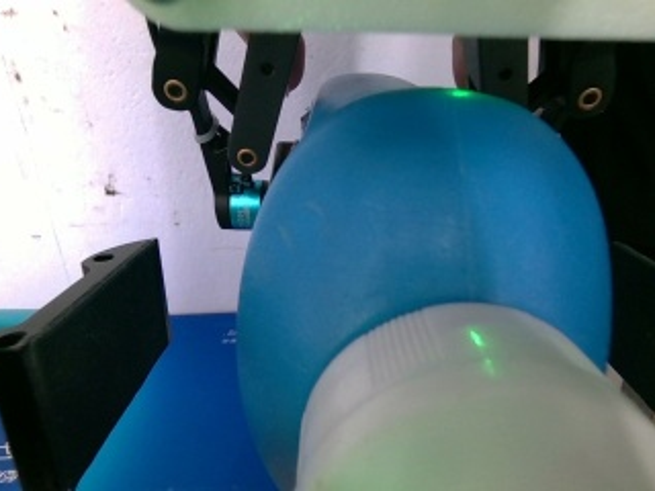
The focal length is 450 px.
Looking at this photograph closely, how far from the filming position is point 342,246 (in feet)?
0.236

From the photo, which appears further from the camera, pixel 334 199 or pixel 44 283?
pixel 44 283

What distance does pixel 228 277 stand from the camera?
0.962 ft

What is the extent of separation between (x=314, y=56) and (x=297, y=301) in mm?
208

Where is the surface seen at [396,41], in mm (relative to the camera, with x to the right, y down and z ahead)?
(38, -114, 247)

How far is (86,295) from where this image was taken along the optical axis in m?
0.072

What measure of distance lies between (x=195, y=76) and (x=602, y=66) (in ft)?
0.321

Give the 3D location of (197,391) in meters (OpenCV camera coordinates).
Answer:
(-0.065, 0.074, 0.224)

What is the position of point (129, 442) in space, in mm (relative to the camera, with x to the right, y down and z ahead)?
(-86, 86, 195)

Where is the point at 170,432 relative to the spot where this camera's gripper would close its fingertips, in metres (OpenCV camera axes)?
(-0.082, 0.077, 0.087)

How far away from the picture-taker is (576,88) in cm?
10.6

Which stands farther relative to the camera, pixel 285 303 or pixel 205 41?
pixel 205 41

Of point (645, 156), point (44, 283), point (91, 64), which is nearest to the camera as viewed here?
point (91, 64)

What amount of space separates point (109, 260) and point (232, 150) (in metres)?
0.042

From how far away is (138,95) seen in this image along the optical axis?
0.827ft

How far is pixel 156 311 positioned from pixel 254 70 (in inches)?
2.27

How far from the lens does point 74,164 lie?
10.40 inches

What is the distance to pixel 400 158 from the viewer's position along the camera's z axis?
0.242 ft

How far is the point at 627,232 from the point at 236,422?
339 mm

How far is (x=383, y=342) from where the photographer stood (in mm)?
65

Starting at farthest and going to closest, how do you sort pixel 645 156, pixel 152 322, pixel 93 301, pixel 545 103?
pixel 645 156 > pixel 545 103 > pixel 152 322 > pixel 93 301

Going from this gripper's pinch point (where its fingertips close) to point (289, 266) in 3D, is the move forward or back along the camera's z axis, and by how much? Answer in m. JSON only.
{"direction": "back", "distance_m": 0.038}

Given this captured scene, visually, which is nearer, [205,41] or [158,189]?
[205,41]

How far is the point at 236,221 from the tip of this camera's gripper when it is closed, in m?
0.046

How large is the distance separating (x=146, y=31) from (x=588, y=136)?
339mm

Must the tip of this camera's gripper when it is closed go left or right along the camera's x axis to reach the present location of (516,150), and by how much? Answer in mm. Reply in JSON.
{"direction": "right", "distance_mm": 20}

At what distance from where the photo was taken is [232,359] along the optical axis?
0.820 ft
